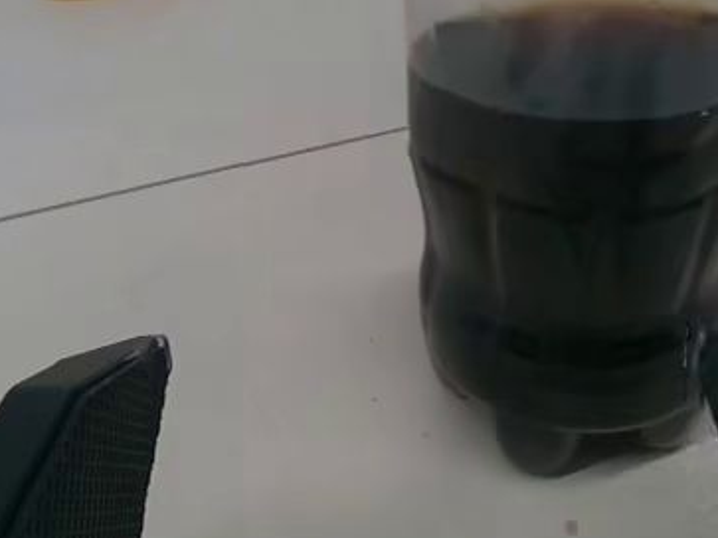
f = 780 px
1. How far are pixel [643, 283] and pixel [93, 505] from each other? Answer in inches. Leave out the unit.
3.5
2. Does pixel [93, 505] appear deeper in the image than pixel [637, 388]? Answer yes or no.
no
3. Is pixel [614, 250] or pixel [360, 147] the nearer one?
pixel [614, 250]
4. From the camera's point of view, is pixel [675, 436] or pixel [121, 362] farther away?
pixel [675, 436]
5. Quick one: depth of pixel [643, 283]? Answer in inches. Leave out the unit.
4.9
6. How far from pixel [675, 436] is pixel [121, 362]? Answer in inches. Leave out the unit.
4.5
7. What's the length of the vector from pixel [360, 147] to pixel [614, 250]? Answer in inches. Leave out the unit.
6.3
